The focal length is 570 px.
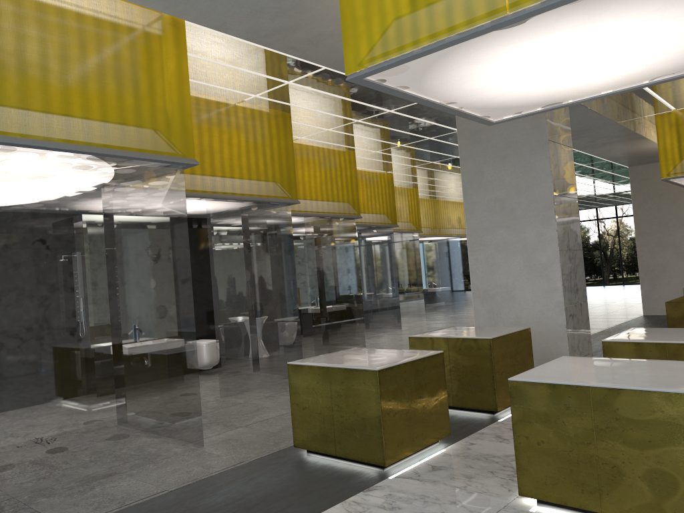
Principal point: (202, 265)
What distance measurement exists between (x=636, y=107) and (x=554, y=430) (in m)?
13.6

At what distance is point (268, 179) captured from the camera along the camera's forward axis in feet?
39.8

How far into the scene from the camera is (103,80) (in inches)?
275

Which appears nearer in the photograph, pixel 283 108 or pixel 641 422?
pixel 641 422

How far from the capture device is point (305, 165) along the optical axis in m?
15.6

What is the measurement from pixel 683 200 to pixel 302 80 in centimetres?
1709

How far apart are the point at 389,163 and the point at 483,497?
51.4 feet

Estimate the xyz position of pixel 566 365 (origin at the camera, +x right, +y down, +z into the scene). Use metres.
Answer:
(3.59, 0.99, 5.65)

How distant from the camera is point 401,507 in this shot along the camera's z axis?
209 inches

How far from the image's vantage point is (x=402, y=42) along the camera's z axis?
205 inches

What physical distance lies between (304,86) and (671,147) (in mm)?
11156

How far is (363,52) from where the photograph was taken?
5.52 metres

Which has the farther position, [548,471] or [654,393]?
[548,471]

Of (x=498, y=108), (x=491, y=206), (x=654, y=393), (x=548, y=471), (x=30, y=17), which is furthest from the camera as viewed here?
(x=491, y=206)

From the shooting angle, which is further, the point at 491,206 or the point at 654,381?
the point at 491,206

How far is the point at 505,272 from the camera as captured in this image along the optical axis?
1091cm

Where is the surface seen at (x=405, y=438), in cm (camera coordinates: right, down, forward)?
(229, 197, 646)

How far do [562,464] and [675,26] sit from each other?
3.92 m

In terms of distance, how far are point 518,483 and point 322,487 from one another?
1835 millimetres

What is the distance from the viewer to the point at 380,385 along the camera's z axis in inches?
244

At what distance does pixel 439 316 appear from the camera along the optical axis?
85.7 feet

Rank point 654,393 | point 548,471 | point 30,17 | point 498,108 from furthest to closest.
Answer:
point 498,108
point 30,17
point 548,471
point 654,393

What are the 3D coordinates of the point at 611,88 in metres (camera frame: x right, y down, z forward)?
(4.77, -2.06, 6.66)
